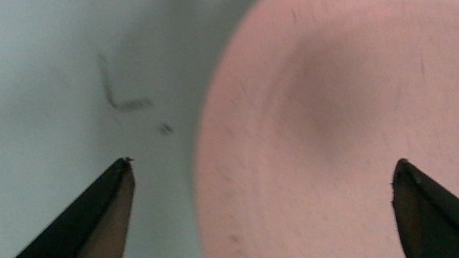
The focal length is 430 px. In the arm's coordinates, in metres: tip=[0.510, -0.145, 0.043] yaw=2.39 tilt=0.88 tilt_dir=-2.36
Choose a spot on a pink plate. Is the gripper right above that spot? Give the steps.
Pink plate: pixel (386, 132)
Going straight down, the gripper lands at: (219, 194)
Offset right in the image ≈ 0.086 m
Offset up in the image ≈ 0.034 m
Image right, in the arm's axes = (cos(yaw), sin(yaw)) = (cos(2.39), sin(2.39)) = (-0.731, 0.683)
Image up, in the arm's axes = (-sin(yaw), cos(yaw)) = (-0.683, -0.731)
Move = offset right × image right + offset up × image up = 0.086 × (-0.731, 0.683) + 0.034 × (-0.683, -0.731) = (-0.086, 0.034) m
Goal = tip + move = (0.510, -0.145) + (-0.086, 0.034) = (0.424, -0.111) m
Length of the move = √((-0.086)² + 0.034²) = 0.092 m
Lined up (within 0.02 m)? 0.092 ≥ 0.02, so no
